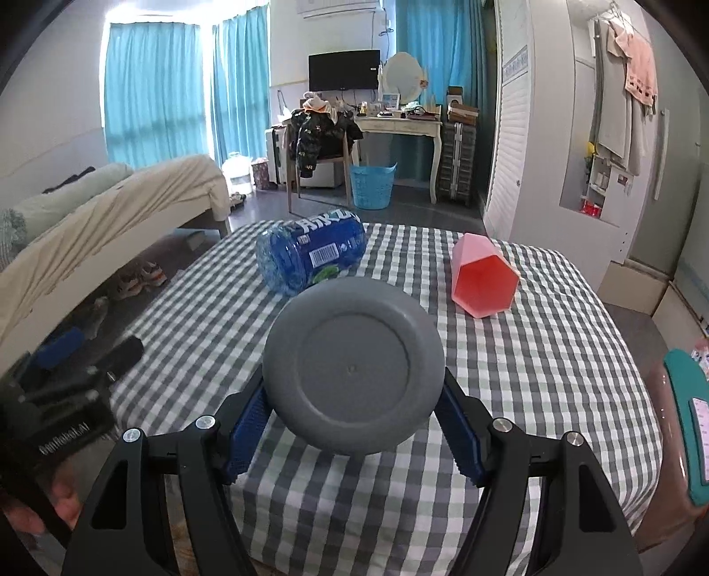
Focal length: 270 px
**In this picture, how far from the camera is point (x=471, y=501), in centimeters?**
11.8 cm

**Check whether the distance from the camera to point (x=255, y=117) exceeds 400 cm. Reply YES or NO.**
NO

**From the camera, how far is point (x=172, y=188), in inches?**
44.4 in

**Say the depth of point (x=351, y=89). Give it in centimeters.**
210.4 cm

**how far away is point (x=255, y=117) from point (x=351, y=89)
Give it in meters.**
1.281 m

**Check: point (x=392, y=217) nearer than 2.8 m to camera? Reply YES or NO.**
YES

